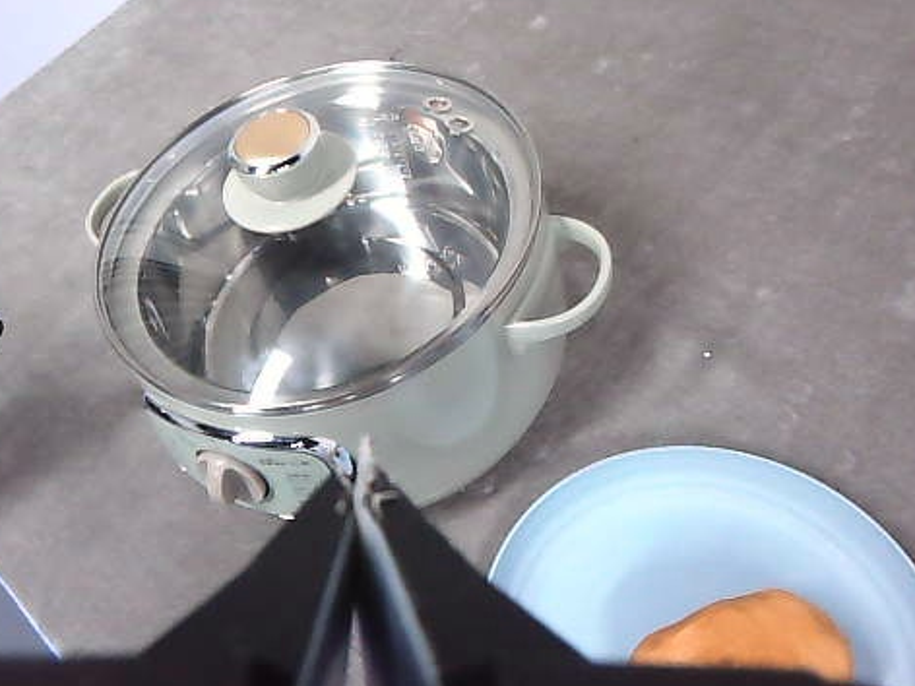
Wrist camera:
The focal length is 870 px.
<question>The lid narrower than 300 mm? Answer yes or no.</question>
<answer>yes</answer>
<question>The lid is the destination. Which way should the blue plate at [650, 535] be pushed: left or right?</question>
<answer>left</answer>
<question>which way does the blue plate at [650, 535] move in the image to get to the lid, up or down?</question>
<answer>up</answer>
